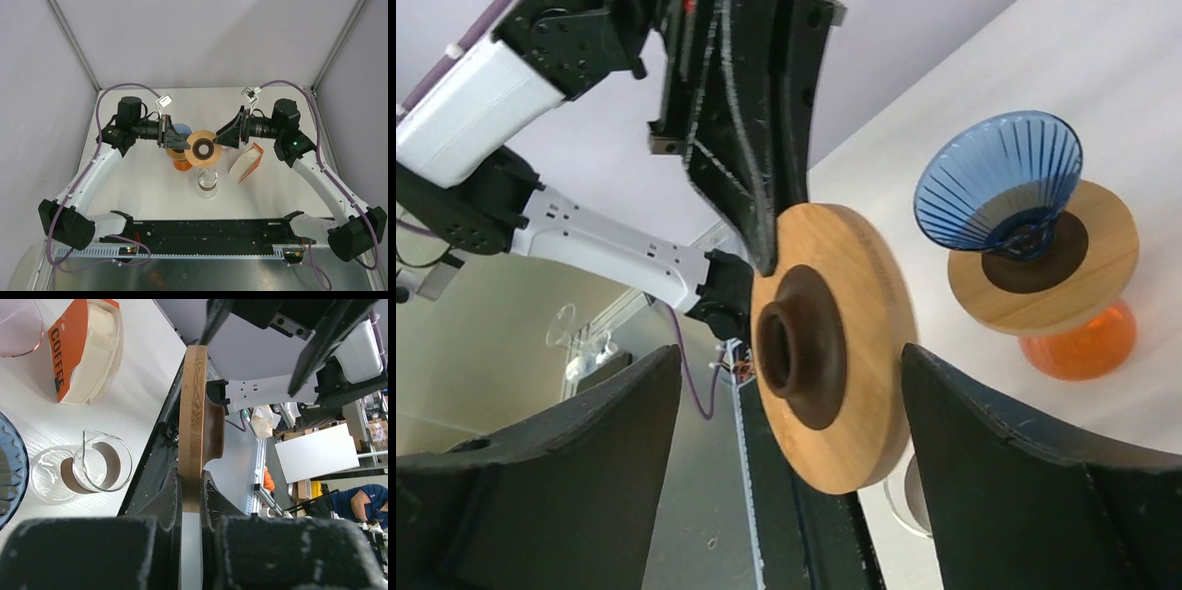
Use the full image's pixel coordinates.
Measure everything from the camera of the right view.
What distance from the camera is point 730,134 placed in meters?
0.234

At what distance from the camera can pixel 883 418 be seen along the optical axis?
0.150 m

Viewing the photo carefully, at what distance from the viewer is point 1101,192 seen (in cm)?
31.4

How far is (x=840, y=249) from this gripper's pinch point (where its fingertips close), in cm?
3.9

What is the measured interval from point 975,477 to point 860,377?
2.75 inches

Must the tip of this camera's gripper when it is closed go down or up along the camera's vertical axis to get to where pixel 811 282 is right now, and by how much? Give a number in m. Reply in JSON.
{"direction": "up", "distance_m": 0.023}

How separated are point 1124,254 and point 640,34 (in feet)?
1.066

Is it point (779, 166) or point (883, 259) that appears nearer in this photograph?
point (883, 259)

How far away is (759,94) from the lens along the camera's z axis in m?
0.212

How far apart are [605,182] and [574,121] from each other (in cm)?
11.2

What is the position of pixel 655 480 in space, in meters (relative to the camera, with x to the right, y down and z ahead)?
(-0.035, 0.046, 0.121)

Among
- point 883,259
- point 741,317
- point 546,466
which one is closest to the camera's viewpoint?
point 546,466

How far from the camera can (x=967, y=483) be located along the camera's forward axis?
3.66 inches

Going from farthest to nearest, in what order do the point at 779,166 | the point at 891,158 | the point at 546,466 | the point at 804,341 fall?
1. the point at 891,158
2. the point at 779,166
3. the point at 804,341
4. the point at 546,466

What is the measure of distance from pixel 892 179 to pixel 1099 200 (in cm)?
36.3

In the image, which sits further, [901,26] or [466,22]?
[901,26]

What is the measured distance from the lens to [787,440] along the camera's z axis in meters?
0.208

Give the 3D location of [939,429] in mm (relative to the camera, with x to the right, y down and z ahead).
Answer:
(33, 30, 110)

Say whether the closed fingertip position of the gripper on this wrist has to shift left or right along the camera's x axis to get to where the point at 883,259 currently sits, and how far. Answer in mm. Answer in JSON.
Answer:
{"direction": "right", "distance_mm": 28}

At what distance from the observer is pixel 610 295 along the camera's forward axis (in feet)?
3.424

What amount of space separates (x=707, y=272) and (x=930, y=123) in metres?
0.373

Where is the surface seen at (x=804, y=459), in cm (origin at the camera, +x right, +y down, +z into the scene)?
(0.4, 6.6, 19.5)

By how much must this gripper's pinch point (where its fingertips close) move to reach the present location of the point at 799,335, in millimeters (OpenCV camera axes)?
(3, -3, 27)

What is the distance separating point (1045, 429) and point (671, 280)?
481 mm

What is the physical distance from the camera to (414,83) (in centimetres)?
64.3

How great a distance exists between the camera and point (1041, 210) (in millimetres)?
326
